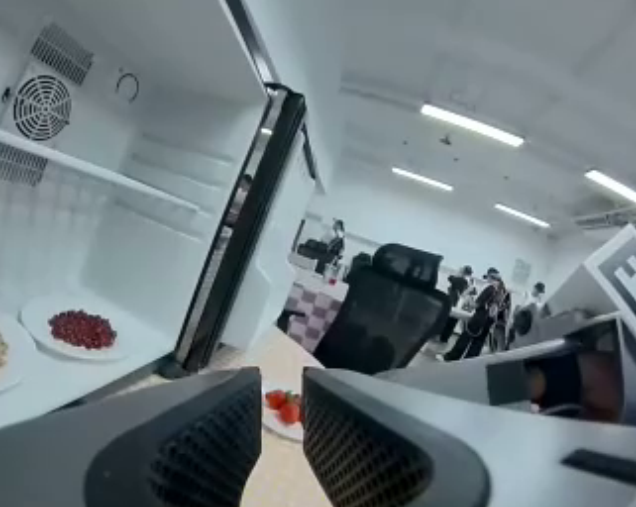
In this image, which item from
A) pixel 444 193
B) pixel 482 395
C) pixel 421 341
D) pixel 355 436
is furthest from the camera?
pixel 444 193

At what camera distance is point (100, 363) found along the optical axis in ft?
0.948

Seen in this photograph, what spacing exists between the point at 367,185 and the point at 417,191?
3.119ft

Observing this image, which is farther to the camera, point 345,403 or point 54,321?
point 54,321

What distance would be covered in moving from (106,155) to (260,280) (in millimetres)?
319

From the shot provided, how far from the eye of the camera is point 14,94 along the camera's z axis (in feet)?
0.673

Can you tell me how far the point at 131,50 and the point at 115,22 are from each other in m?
0.064

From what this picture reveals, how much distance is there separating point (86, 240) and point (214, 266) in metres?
0.228

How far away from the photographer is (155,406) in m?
0.076

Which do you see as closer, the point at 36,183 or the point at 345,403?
the point at 345,403

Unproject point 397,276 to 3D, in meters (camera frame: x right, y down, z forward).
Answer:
(0.368, 0.108, 1.391)

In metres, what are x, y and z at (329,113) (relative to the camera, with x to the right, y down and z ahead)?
(0.217, -2.151, 4.337)

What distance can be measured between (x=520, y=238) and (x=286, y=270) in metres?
6.189

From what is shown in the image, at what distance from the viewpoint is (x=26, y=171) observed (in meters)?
0.267

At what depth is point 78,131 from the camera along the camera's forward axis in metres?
0.315

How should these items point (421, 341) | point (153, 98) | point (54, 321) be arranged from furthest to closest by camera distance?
point (421, 341) > point (153, 98) > point (54, 321)

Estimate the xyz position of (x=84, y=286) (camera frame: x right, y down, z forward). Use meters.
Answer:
(-0.388, 0.064, 0.417)

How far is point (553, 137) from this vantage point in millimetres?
3429

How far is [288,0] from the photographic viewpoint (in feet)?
5.771

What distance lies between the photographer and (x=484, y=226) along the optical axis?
5.493 metres

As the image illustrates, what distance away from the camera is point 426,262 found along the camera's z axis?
1323 mm

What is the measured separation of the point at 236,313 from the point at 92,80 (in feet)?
1.367

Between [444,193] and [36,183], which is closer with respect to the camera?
[36,183]
